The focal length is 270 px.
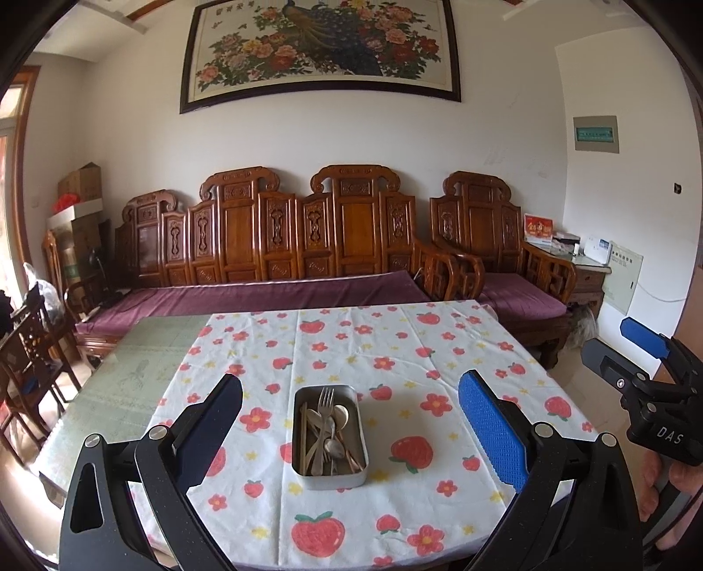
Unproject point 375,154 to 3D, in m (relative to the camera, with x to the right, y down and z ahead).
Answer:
(0.147, -0.854, 1.432)

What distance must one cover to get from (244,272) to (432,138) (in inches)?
55.48

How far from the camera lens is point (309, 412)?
48.6cm

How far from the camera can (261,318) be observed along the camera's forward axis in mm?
889

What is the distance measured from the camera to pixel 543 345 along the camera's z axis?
4.194 feet

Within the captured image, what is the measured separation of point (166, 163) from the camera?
130.1 cm

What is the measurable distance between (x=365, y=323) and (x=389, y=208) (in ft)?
2.967

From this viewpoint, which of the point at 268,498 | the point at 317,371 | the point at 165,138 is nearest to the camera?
the point at 268,498

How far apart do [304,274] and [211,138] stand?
3.506 ft

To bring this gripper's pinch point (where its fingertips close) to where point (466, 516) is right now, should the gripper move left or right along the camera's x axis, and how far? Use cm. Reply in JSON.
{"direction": "right", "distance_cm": 18.2}

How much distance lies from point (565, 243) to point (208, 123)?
256.1cm

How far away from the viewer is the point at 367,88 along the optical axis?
124.2 cm

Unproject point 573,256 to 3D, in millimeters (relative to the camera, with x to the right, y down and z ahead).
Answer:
(1498, -285, 1350)

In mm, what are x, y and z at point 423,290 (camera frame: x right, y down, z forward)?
(377, -44, 1375)

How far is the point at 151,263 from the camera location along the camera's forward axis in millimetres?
1453

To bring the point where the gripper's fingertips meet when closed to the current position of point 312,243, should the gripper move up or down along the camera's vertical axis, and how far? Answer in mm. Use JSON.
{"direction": "up", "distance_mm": 354}

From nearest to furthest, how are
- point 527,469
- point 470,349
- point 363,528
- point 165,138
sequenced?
1. point 527,469
2. point 363,528
3. point 470,349
4. point 165,138

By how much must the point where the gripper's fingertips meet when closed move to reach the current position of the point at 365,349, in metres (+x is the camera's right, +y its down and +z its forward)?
(0.040, 0.104, 0.599)

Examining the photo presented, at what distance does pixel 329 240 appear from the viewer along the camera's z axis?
1.517 m

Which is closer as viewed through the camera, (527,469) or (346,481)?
(527,469)

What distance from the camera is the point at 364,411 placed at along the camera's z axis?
526 millimetres

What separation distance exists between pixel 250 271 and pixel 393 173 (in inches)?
40.11

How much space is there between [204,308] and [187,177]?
0.900 metres

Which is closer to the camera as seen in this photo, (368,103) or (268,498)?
(268,498)

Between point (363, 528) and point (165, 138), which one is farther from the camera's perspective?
point (165, 138)

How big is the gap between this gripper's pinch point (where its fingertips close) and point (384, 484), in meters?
0.367

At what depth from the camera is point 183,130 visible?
4.036 ft
